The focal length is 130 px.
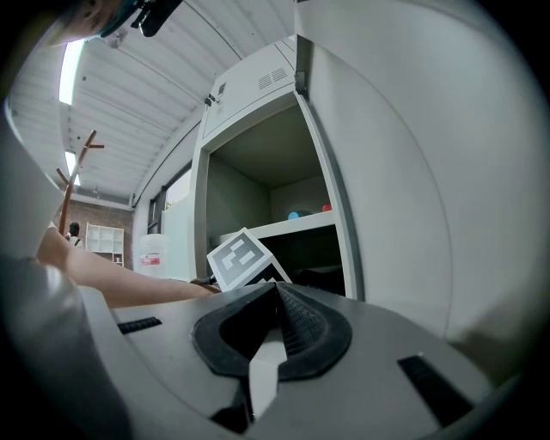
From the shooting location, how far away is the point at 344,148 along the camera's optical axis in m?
0.12

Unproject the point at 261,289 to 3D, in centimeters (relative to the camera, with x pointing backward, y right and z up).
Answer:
(-9.4, -1.1, -5.5)

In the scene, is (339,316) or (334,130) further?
(334,130)

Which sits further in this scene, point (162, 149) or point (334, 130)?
point (162, 149)

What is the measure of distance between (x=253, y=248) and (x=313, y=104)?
220mm

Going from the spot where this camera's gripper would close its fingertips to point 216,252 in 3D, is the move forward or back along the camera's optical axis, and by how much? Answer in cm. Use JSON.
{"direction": "forward", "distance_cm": 4.7}

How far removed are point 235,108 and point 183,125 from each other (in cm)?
201.8

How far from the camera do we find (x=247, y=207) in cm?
44.3

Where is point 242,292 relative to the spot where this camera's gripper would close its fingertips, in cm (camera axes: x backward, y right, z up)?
(2.2, -1.7, 0.0)

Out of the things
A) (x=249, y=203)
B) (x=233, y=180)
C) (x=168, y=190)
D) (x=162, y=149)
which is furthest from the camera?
(x=168, y=190)

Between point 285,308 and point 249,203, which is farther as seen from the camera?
point 249,203

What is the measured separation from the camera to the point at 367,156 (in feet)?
0.27

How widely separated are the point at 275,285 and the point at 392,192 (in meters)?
0.11

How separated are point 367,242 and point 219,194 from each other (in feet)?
1.13

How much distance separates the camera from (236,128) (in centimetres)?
23.5

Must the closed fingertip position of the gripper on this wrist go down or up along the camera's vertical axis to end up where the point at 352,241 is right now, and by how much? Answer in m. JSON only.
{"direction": "up", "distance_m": 0.031}

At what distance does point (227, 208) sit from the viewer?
0.35 meters

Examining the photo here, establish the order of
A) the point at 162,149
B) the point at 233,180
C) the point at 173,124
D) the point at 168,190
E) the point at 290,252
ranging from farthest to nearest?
the point at 168,190, the point at 162,149, the point at 173,124, the point at 290,252, the point at 233,180

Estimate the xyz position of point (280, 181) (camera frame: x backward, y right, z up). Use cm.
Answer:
(-55.6, 2.0, 16.1)

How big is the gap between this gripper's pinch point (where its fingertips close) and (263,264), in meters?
0.03

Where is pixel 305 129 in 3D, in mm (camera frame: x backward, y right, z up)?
(-270, 70, 213)

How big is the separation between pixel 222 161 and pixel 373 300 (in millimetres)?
441

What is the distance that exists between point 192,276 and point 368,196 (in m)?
0.29

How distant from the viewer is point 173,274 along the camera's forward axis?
1.74m

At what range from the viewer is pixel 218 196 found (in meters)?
0.33

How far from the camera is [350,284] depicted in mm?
106

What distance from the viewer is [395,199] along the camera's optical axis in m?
0.06
